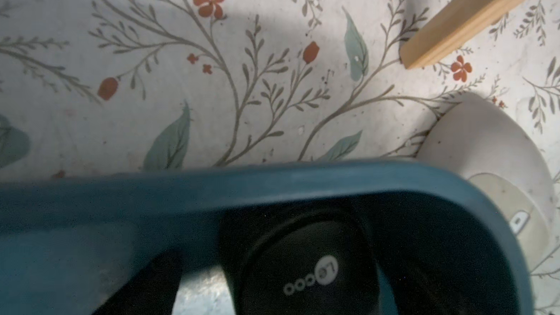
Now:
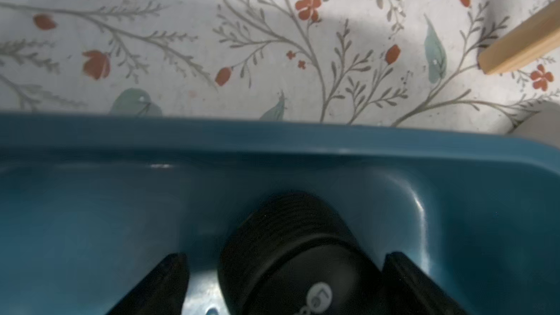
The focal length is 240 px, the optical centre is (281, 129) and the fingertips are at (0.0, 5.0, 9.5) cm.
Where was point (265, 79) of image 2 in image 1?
[163, 88]
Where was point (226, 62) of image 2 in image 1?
[110, 71]
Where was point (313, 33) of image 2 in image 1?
[218, 32]
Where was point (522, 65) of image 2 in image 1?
[441, 57]
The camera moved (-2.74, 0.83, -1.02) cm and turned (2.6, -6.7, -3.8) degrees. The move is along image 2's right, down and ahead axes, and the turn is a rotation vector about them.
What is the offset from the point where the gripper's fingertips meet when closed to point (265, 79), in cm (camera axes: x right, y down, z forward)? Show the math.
Same point in image 1: (163, 88)
Lens distortion: small
Without the rotation = (163, 88) rotated by (-2.6, 6.7, 3.8) degrees = (199, 94)
Shift in x = 199 − 265 = -66 px
Pixels from centre = 199 − 281 = -82 px
Depth = (focal length × move right − pixels from centre × move ahead) / shift = (240 × (-2.74) − (-82) × (-1.02)) / (-66) = (-657.6 − 83.64) / (-66) = -741.24 / (-66) = 11.2 cm
Right of the camera = (x − centre x) × depth / focal length = (265 − 281) × 11.2 / 240 = -0.7 cm
Down from the camera = (y − centre y) × depth / focal length = (79 − 129) × 11.2 / 240 = -2.3 cm
Offset = (right, down, depth) − fingertips = (-0.7, -2.3, 11.2) − (0.0, 5.0, 9.5) = (-0.7, -7.3, 1.7) cm
Between the fingers? no
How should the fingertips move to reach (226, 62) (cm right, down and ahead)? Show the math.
Same point in image 1: (110, 71)
Lens distortion: small
Without the rotation = (110, 71) rotated by (-2.6, 6.7, 3.8) degrees = (154, 77)
Shift in x = 154 − 226 = -72 px
Pixels from centre = 154 − 281 = -127 px
Depth = (focal length × move right − pixels from centre × move ahead) / shift = (240 × (-2.74) − (-127) × (-1.02)) / (-72) = (-657.6 − 129.54) / (-72) = -787.14 / (-72) = 10.9 cm
Right of the camera ≈ -2.5 cm
Down from the camera ≈ -2.8 cm
Offset = (right, down, depth) − fingertips = (-2.5, -2.8, 10.9) − (0.0, 5.0, 9.5) = (-2.5, -7.8, 1.4) cm
Between the fingers? no
